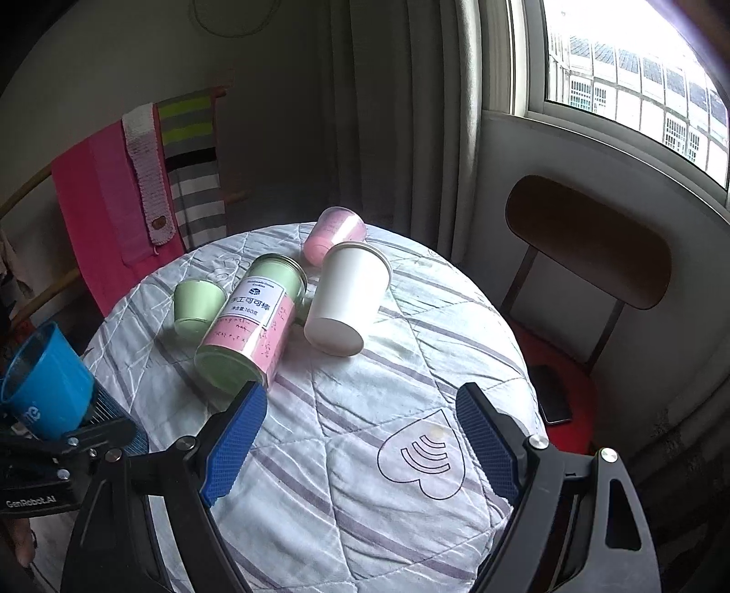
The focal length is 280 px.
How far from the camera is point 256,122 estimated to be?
1036 millimetres

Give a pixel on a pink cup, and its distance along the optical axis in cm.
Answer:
(333,235), 33.0 cm

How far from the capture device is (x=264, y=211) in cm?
129.4

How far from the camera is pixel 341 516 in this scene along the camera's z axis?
0.144 m

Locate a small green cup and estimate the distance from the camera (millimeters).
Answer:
(196,308), 243 millimeters

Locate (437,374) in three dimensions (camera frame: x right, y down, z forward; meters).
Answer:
(0.065, 0.052, 0.227)

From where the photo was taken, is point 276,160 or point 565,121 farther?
point 276,160

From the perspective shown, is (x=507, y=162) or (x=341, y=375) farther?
(x=507, y=162)

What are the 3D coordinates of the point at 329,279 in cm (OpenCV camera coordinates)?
(-2.7, -2.9, 24.6)

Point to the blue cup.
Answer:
(43,383)

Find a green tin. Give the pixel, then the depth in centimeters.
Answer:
[251, 324], 20.1 centimeters

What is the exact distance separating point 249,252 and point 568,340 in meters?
0.798

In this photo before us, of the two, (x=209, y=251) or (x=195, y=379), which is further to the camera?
(x=209, y=251)

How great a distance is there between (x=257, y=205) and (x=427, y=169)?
88.6 centimetres

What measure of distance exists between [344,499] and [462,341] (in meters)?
0.174

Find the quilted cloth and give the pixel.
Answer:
(365,434)

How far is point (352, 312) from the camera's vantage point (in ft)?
0.733

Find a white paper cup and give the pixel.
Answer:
(349,301)

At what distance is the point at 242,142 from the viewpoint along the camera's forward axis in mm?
1048

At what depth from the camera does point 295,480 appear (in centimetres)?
16.2

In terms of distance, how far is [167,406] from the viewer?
20.4 centimetres

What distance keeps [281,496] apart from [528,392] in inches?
8.66

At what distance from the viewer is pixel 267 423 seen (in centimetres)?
19.6
